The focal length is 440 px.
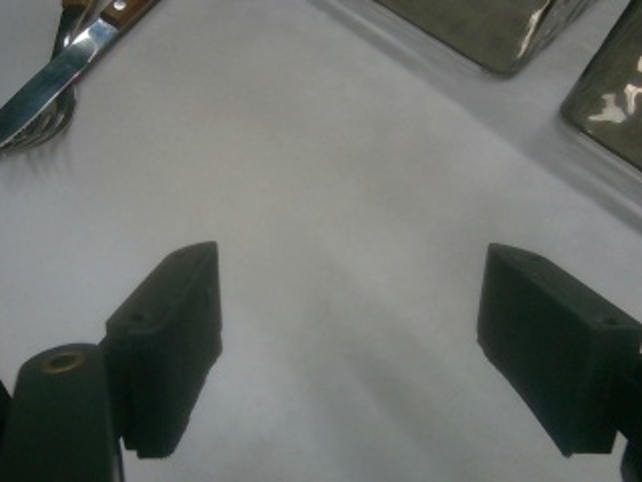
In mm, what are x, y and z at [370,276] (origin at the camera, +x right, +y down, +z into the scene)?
(19, 14, 170)

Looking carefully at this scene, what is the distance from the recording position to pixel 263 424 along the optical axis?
0.486ft

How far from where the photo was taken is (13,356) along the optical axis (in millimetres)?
158

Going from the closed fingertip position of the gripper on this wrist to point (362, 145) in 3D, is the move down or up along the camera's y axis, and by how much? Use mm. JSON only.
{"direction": "up", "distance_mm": 49}

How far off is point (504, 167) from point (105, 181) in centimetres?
17.5

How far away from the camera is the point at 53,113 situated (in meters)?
0.204

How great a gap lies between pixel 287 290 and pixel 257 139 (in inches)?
2.91

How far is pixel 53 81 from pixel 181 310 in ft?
0.628

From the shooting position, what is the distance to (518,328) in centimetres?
8.6

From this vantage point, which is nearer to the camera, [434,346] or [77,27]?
[434,346]

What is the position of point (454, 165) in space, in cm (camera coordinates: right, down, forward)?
(5.8, -3.3, 19.1)

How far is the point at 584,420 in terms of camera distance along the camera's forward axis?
71mm

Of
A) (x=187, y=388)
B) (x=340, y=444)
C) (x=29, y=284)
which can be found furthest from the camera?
(x=29, y=284)

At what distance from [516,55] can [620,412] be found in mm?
175

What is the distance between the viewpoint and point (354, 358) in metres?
0.157

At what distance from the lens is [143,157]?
0.642 feet

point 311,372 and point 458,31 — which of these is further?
point 458,31

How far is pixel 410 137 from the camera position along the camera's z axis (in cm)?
19.8

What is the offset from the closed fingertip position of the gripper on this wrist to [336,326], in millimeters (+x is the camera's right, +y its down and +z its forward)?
(-1, 25, 50)

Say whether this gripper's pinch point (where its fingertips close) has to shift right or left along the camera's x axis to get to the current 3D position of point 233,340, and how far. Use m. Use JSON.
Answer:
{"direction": "left", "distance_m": 0.038}

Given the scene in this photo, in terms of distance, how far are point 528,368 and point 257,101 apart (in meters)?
0.170

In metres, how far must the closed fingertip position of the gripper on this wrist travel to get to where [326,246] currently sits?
0.064

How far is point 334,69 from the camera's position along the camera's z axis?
21.6 cm

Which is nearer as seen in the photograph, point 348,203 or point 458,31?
point 348,203

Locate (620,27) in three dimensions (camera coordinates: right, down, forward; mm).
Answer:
(106, -75, 155)

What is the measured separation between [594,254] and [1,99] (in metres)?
0.281

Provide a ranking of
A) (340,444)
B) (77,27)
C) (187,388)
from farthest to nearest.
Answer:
(77,27) → (340,444) → (187,388)
